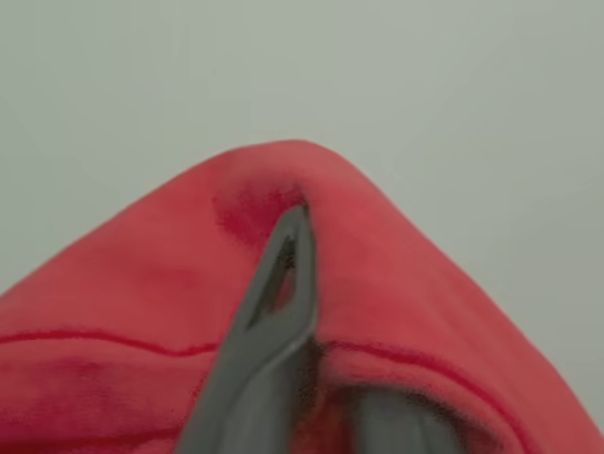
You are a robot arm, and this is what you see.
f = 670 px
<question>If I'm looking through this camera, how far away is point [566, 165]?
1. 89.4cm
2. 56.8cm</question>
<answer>2</answer>
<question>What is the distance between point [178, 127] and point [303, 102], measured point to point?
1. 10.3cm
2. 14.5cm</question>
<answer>1</answer>
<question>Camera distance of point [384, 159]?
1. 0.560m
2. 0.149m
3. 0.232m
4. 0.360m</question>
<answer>1</answer>
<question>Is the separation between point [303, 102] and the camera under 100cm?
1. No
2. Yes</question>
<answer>2</answer>
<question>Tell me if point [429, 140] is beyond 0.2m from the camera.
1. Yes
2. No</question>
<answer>1</answer>
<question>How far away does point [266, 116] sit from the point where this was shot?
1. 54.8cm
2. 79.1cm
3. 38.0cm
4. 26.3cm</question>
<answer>1</answer>
